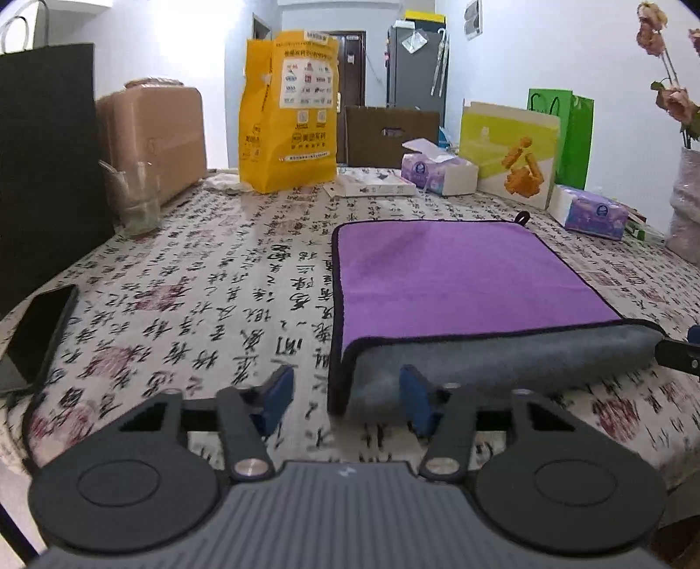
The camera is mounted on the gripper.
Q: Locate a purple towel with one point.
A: (455, 280)
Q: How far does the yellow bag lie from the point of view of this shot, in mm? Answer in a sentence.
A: The photo places the yellow bag at a depth of 502 mm.
